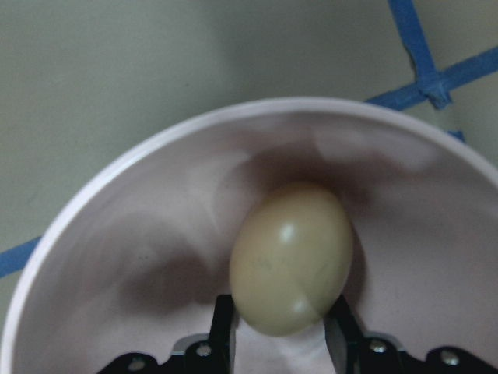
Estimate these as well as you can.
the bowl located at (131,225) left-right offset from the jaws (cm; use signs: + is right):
-5.6
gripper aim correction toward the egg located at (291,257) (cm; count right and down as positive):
(+0.3, -3.4)
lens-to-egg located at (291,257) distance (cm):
13.6
